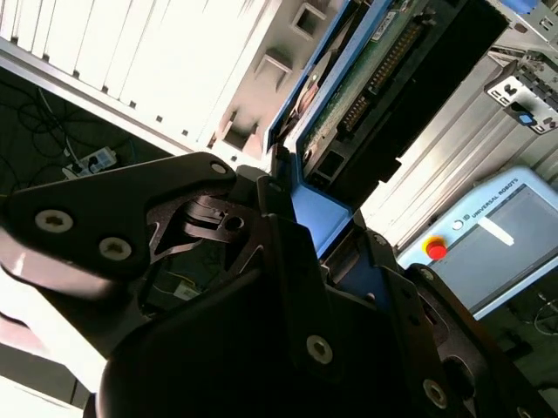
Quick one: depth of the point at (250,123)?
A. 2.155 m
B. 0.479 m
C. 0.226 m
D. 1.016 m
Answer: B
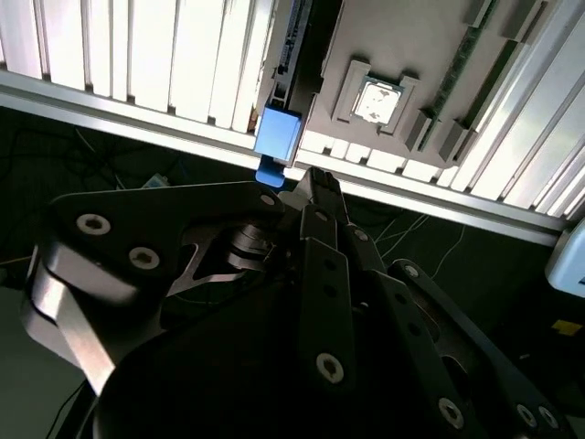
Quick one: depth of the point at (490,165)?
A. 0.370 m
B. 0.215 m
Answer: A
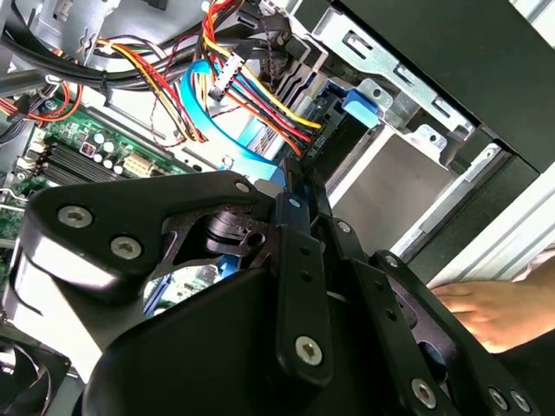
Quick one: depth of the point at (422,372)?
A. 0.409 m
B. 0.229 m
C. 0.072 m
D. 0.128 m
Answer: C
